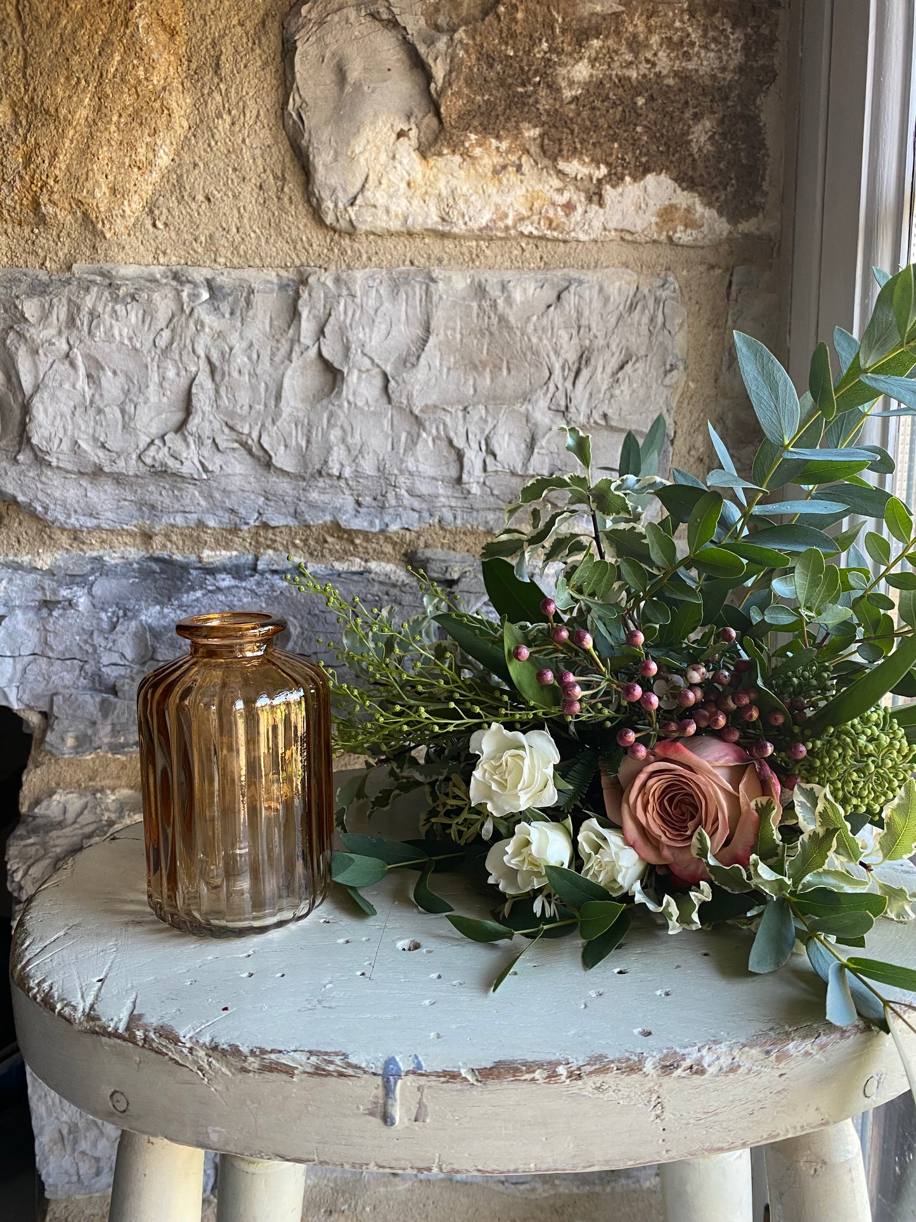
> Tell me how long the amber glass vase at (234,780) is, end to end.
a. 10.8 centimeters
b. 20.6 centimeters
a
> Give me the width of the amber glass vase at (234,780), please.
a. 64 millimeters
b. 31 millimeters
a
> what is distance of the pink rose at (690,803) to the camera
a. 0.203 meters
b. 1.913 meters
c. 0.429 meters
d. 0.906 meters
c
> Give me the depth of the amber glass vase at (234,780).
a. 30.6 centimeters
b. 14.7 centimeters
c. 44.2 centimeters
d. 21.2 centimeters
c
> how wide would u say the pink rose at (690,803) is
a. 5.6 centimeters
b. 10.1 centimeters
a
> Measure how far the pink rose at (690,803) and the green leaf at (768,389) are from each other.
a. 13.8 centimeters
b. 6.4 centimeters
a
